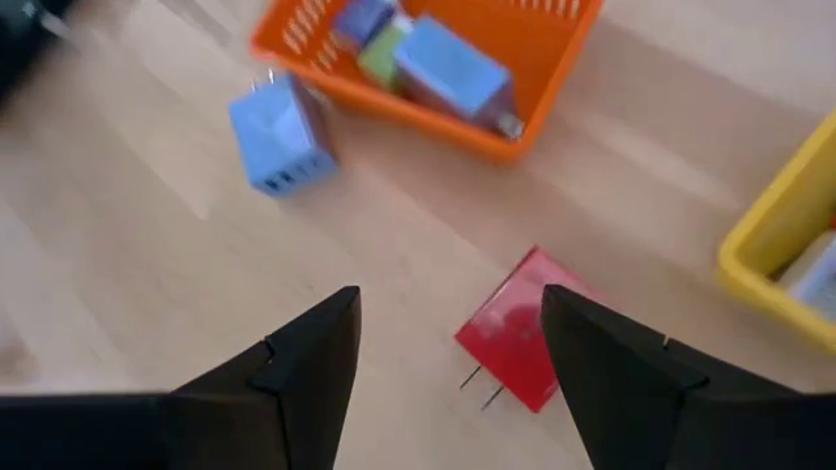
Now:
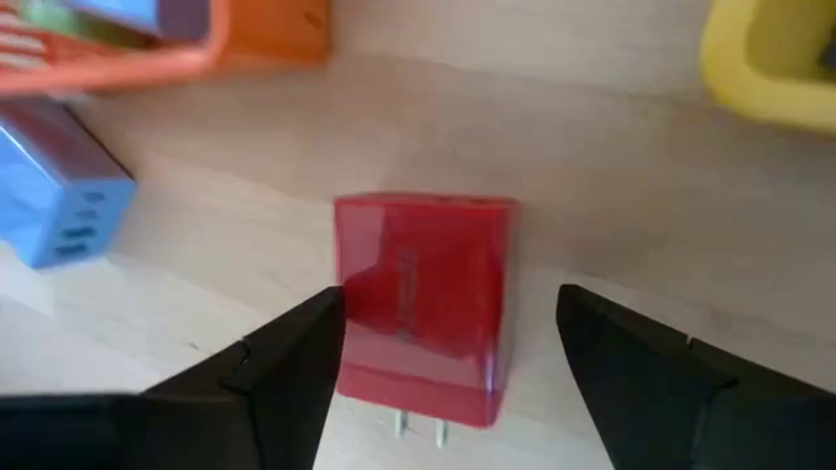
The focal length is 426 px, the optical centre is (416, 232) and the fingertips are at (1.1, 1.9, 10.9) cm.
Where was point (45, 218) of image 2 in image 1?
[285, 159]
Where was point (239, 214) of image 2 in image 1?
[404, 223]
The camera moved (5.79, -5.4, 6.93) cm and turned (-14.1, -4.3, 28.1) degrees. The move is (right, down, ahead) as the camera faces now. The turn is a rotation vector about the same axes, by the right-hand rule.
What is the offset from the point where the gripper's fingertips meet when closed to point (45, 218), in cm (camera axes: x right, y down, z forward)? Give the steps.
Match in image 1: (285, 159)
Lens distortion: small
With the camera's turn undone = (285, 159) rotated by (14.1, 4.3, -28.1) degrees = (267, 119)
Disparity in x = 267 − 45 = 222 px
Pixels from centre = 267 − 416 = -149 px
Depth = (focal length × move right − pixels from centre × move ahead) ÷ disparity = (426 × 5.79 − (-149) × 6.93) ÷ 222 = (2466.54 − (-1032.57)) ÷ 222 = 3499.11 ÷ 222 = 15.8 cm
Right of the camera = (x − centre x) × depth ÷ focal length = (45 − 416) × 15.8 ÷ 426 = -13.8 cm
Down from the camera = (y − centre y) × depth ÷ focal length = (218 − 232) × 15.8 ÷ 426 = -0.5 cm
From the fingertips = (right, down, depth) − fingertips = (-13.8, -0.5, 15.8) − (1.1, 1.9, 10.9) = (-14.9, -2.4, 4.9) cm
Is that point where the fingertips would close? no
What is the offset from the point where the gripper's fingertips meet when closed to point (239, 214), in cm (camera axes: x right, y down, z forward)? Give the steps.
Match in image 1: (404, 223)
Lens distortion: small
With the camera's turn undone = (404, 223) rotated by (14.1, 4.3, -28.1) degrees = (406, 119)
Disparity in x = 406 − 239 = 167 px
Pixels from centre = 406 − 416 = -10 px
Depth = (focal length × move right − pixels from centre × move ahead) ÷ disparity = (426 × 5.79 − (-10) × 6.93) ÷ 167 = (2466.54 − (-69.3)) ÷ 167 = 2535.84 ÷ 167 = 15.2 cm
Right of the camera = (x − centre x) × depth ÷ focal length = (239 − 416) × 15.2 ÷ 426 = -6.3 cm
Down from the camera = (y − centre y) × depth ÷ focal length = (214 − 232) × 15.2 ÷ 426 = -0.6 cm
From the fingertips = (right, down, depth) − fingertips = (-6.3, -0.6, 15.2) − (1.1, 1.9, 10.9) = (-7.4, -2.5, 4.3) cm
Is that point where the fingertips would close? no
